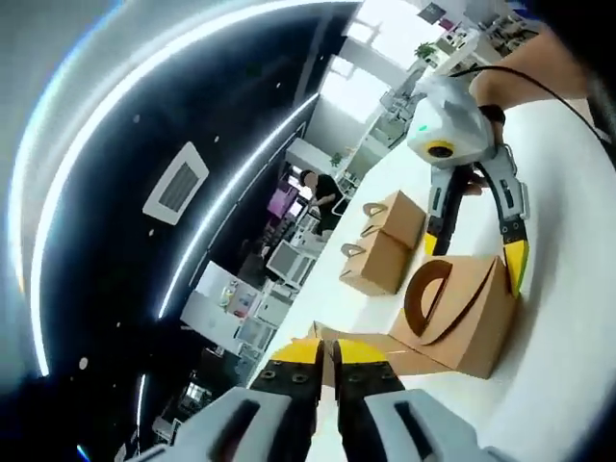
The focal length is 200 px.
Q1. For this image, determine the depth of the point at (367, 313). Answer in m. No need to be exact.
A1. Looks like 0.38 m.

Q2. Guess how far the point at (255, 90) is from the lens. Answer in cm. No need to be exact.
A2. Roughly 227 cm from the viewpoint.

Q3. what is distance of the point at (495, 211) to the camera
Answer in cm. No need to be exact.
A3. Maybe 20 cm.

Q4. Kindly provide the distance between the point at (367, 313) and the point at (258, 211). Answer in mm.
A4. 5294 mm or so.

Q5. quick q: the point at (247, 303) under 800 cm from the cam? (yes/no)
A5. yes

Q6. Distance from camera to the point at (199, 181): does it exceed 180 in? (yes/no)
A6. no

